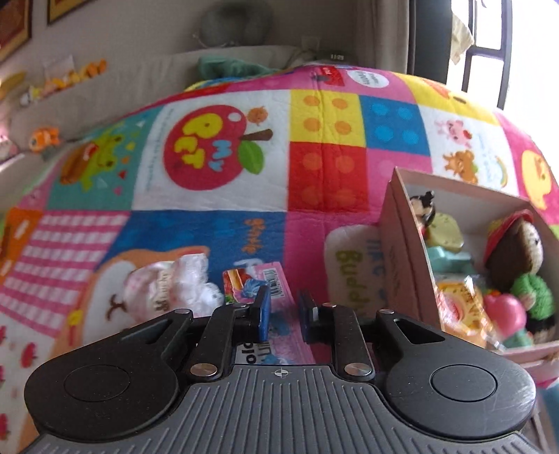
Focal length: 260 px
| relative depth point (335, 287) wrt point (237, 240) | -0.04 m |
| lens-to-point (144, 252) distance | 0.24 m |
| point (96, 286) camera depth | 0.20 m |
